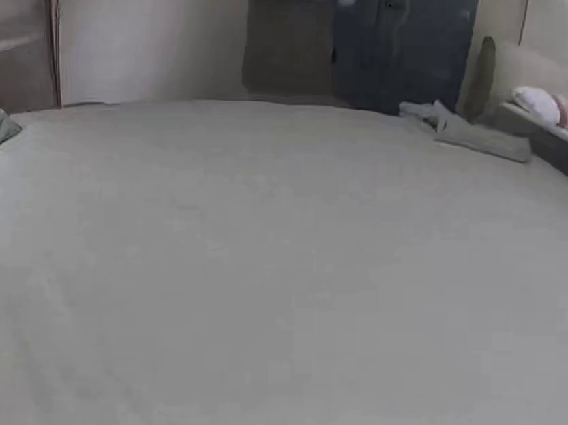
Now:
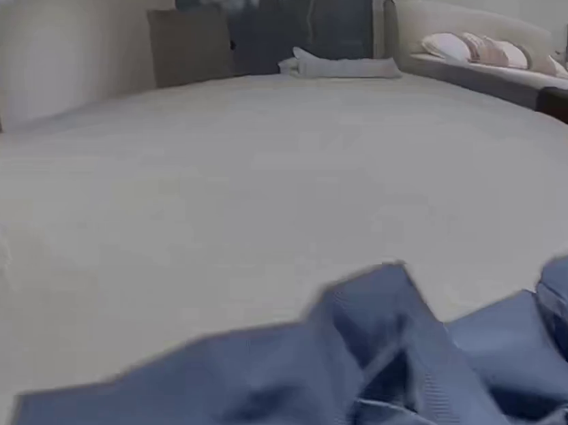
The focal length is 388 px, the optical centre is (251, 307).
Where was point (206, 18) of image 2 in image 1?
[310, 19]
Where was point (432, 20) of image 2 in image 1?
[527, 70]
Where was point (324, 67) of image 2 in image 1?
[463, 132]
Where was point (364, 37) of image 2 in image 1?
[454, 71]
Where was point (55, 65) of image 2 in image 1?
[129, 28]
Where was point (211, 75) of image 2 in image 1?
[305, 85]
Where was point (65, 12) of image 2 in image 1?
out of view
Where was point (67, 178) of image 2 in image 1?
[215, 295]
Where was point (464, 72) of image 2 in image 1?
[554, 139]
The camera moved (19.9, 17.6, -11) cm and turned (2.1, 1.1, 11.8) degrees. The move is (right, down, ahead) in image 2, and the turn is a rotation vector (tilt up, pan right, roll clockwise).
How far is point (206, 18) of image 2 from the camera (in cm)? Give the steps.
Same point in image 1: (310, 19)
Lens distortion: too large to triangulate
Estimated depth ≈ 151.2 cm
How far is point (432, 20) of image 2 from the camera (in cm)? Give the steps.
Same point in image 1: (527, 70)
Lens distortion: too large to triangulate
Estimated depth ≈ 216.3 cm
